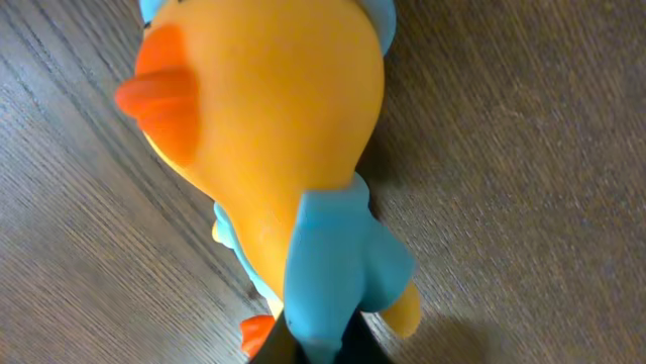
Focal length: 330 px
the spot at pixel (398, 92) distance from the spot at pixel (560, 179) (inches)	3
Distance (the spot at pixel (236, 295), the spot at pixel (421, 86)) (inches)	4
the spot at pixel (341, 55) z distance from camera (inches)	3
range to the spot at pixel (593, 53) (inches)	4
